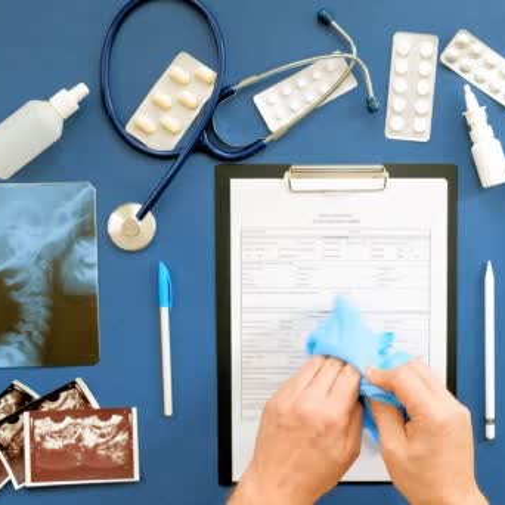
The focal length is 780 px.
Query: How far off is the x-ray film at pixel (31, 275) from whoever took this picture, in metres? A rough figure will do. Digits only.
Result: 0.75
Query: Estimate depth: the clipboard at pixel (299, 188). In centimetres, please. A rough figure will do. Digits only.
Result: 75
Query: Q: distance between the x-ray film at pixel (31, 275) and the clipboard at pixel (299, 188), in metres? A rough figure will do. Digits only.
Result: 0.27
